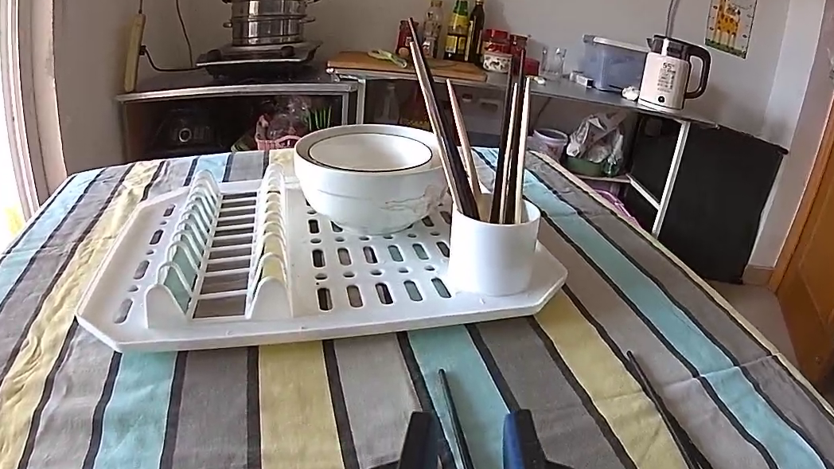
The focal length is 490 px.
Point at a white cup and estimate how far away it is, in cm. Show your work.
Position in the image: (489, 259)
Edge pixels: (449, 242), (534, 252)
Apparent span = √((534 − 449)² + (252 − 242)²) = 86 px
True span ≈ 6.0 cm
Depth = focal length × true span / apparent span = 490 × 6.0 / 86 = 34.2 cm
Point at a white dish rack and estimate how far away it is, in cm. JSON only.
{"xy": [211, 263], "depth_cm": 34.7}
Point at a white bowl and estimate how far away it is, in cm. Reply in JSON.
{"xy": [370, 177], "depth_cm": 35.1}
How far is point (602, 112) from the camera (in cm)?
144.0
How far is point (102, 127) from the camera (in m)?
0.942
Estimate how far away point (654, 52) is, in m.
1.195
